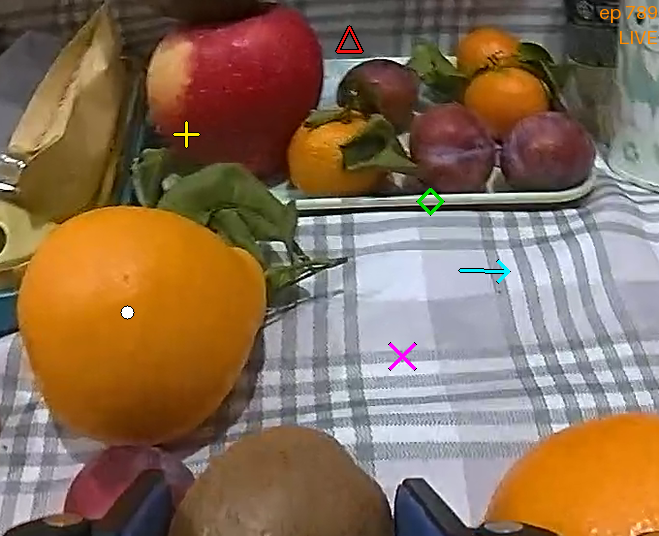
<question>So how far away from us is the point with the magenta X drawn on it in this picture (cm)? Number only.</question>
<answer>23.8</answer>
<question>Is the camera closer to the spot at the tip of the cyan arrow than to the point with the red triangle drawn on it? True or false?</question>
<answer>true</answer>
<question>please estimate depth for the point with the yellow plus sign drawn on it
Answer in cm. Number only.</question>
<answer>29.1</answer>
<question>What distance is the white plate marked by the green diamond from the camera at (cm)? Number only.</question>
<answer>28.5</answer>
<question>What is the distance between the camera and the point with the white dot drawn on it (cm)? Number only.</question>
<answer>18.2</answer>
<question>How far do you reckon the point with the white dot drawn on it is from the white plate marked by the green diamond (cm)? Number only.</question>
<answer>14.3</answer>
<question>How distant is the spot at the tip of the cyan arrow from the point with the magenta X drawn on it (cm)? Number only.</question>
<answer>5.9</answer>
